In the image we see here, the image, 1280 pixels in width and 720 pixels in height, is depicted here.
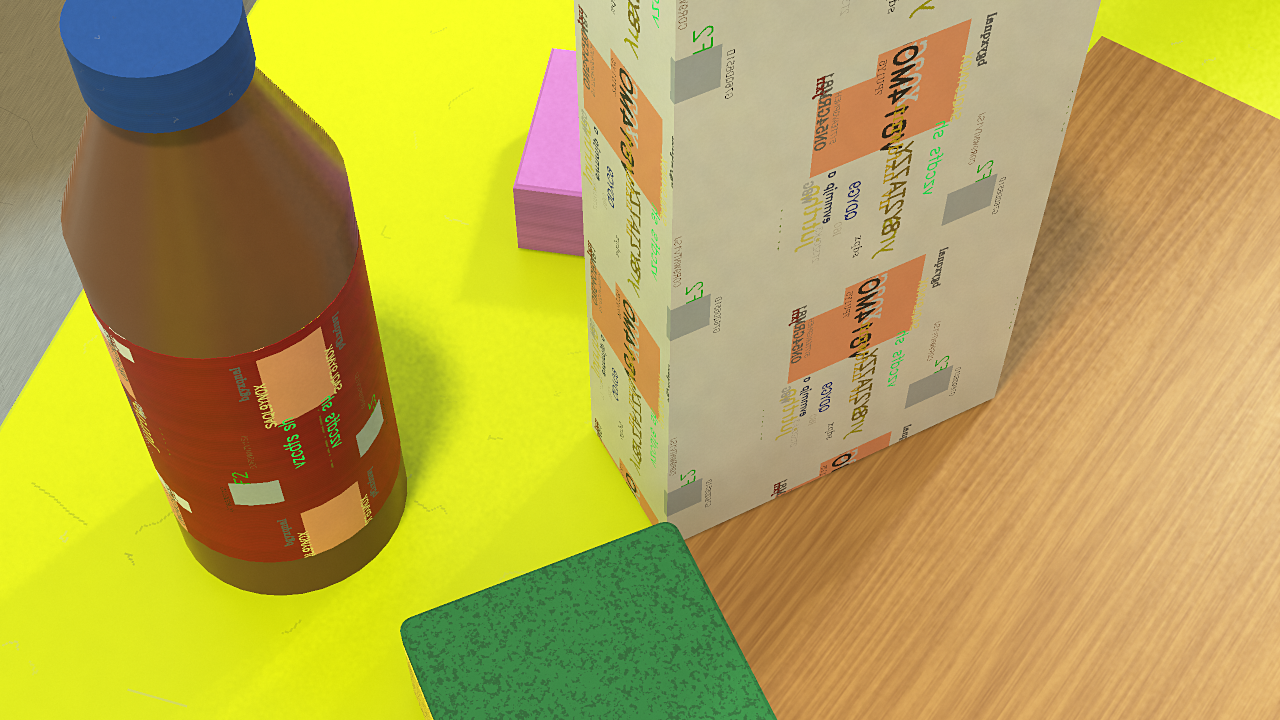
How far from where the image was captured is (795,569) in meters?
0.41

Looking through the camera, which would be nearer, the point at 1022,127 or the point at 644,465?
the point at 1022,127

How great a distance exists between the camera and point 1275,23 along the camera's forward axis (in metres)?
0.52

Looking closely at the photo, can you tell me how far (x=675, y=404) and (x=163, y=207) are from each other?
111 millimetres

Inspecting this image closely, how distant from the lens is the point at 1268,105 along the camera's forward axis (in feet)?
1.64

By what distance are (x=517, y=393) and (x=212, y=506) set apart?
8.8 centimetres

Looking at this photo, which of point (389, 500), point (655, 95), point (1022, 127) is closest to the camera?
point (655, 95)

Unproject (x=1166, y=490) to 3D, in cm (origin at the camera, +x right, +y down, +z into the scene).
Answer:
(12.2, 3.0, 42.7)

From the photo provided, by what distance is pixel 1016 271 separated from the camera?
400 millimetres

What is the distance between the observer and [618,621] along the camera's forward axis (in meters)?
0.38

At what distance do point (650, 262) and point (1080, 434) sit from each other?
0.14 metres

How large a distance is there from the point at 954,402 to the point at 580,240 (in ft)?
0.34

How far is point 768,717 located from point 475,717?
5.8 cm

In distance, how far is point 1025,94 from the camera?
0.35m

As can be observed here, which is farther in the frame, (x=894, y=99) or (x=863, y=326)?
(x=863, y=326)

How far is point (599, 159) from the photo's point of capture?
13.76 inches

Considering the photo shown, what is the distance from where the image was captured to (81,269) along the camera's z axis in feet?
1.09

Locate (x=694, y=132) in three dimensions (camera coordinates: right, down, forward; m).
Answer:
(0.009, -0.038, 0.309)

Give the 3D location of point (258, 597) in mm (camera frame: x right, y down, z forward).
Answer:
(-85, 53, 412)

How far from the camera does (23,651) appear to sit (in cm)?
40.4

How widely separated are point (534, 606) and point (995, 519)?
0.11 metres

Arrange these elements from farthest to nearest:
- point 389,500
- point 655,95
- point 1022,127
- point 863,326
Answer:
point 389,500, point 863,326, point 1022,127, point 655,95
